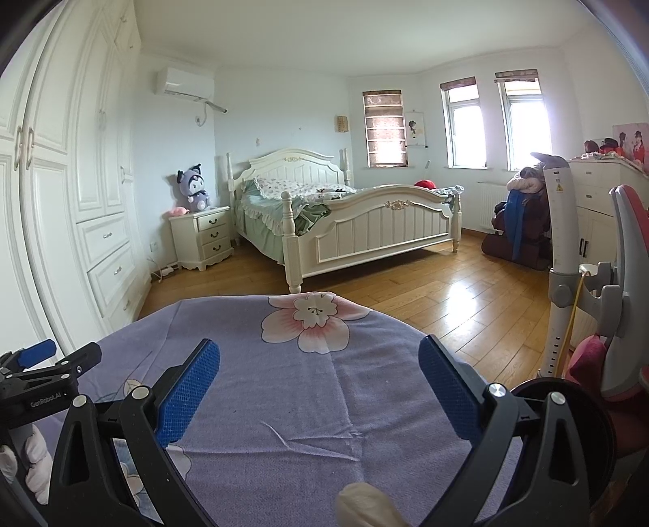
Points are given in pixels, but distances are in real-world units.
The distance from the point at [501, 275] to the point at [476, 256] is 0.5 m.
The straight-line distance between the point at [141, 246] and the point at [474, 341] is 2.6 m.
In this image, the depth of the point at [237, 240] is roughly 3.1 m.
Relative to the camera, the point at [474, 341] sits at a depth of 1.0 m.
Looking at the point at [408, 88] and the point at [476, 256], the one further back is the point at [408, 88].
